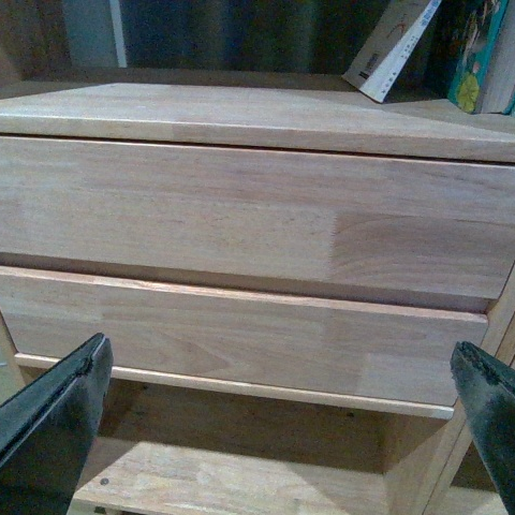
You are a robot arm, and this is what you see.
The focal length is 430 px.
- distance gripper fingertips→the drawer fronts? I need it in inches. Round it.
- about 12 in
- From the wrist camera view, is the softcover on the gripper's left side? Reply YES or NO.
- NO
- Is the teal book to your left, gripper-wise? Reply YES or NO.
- NO
